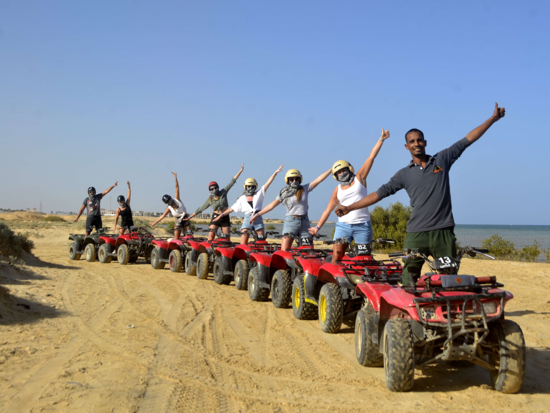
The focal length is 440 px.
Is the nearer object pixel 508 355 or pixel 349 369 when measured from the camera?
pixel 508 355

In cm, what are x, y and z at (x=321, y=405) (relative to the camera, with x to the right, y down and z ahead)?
(39, 165, 367)

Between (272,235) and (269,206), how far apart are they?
2.23 feet

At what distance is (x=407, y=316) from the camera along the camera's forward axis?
13.1 feet

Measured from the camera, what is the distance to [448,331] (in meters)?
3.54

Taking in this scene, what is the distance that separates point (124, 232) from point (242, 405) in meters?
12.8

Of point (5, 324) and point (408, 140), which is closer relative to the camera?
point (408, 140)

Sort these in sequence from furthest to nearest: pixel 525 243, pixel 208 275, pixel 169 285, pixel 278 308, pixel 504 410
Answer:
1. pixel 525 243
2. pixel 208 275
3. pixel 169 285
4. pixel 278 308
5. pixel 504 410

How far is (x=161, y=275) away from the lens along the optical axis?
39.3ft

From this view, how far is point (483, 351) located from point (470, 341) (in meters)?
0.22

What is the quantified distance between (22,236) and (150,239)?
13.6 ft

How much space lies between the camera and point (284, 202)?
839cm

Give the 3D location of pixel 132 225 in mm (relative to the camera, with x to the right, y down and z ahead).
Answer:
(-5057, 694, 15589)

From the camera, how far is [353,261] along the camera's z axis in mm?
5704

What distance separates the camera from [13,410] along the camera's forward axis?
341 centimetres

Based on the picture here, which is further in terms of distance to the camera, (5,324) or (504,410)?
(5,324)

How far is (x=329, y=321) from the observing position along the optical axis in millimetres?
5778

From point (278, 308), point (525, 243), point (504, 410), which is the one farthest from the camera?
point (525, 243)

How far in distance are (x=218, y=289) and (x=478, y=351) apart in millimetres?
6874

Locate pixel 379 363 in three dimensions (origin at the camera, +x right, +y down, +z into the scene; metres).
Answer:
(1.05, 1.59, 4.46)

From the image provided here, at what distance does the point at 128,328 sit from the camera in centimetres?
612

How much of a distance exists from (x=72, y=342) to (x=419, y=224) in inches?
168

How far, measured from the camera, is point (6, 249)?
1212cm
